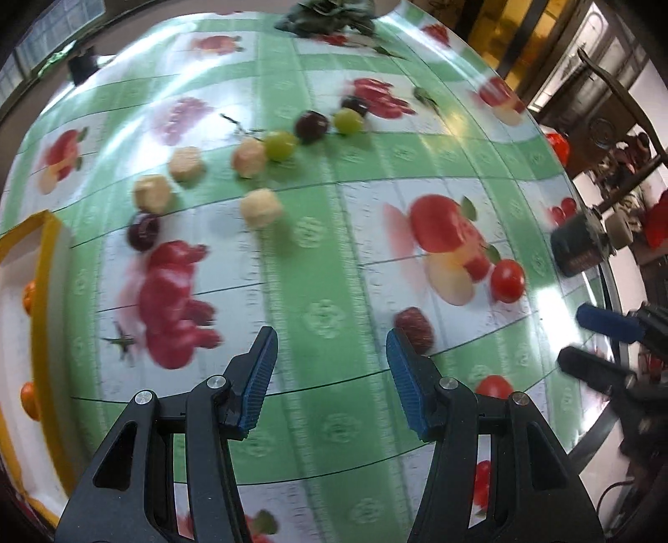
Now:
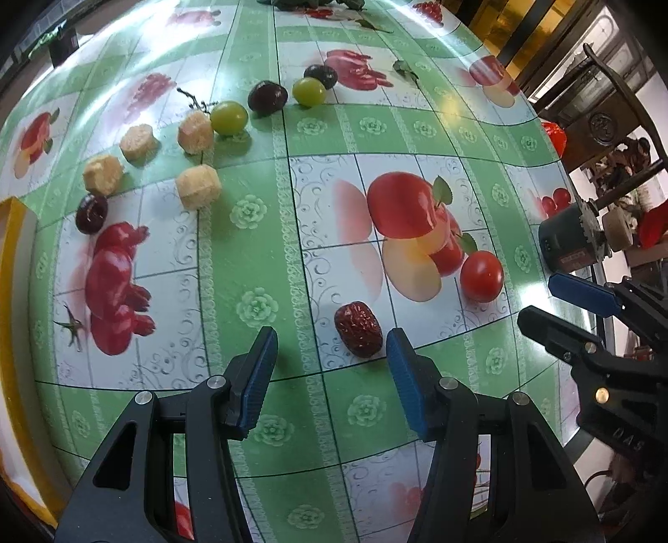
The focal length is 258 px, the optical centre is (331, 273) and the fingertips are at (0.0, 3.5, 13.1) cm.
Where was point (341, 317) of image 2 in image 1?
[401, 321]
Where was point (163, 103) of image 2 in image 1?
[204, 127]
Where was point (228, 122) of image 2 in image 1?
[279, 149]
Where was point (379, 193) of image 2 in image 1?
[418, 213]
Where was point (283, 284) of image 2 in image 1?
[345, 295]
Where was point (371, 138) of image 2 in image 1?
[405, 164]
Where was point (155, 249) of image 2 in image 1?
[218, 266]
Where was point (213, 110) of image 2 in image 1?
[264, 136]
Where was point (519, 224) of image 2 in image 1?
[534, 234]
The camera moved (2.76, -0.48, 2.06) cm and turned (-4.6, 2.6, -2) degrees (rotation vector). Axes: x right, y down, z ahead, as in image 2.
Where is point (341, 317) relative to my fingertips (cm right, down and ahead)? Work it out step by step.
Match in image 1: (401, 321)
Lens distortion: small
Corrected for the turn = (401, 321) rotated by (4.6, -2.6, 2) degrees = (387, 302)
Disparity in x = 387 - 341 = 46 px
Pixels from centre = 387 - 331 = 56 px
Depth = (focal length · move right - pixels from centre · move ahead) / disparity = (258 · 2.76 - 56 · 2.06) / 46 = (712.08 - 115.36) / 46 = 596.72 / 46 = 13.0 cm
Right of the camera = (x - centre x) · depth / focal length = (341 - 331) · 13.0 / 258 = 0.5 cm
Down from the camera = (y - centre y) · depth / focal length = (317 - 273) · 13.0 / 258 = 2.2 cm
From the fingertips = (right, down, depth) - fingertips = (0.5, 2.2, 13.0) - (0.0, 3.5, 13.1) = (0.5, -1.3, -0.1) cm
Between the fingers? maybe
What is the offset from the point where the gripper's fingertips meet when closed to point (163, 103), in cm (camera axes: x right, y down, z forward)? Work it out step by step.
Match in image 1: (204, 127)
Lens distortion: too large to triangulate
Depth by eye ≈ 15.9 cm
Right of the camera ≈ -15.3 cm
Down from the camera ≈ -15.5 cm
From the fingertips = (right, down, depth) - fingertips = (-15.3, -15.5, 15.9) - (0.0, 3.5, 13.1) = (-15.3, -19.0, 2.8) cm
Between the fingers? no
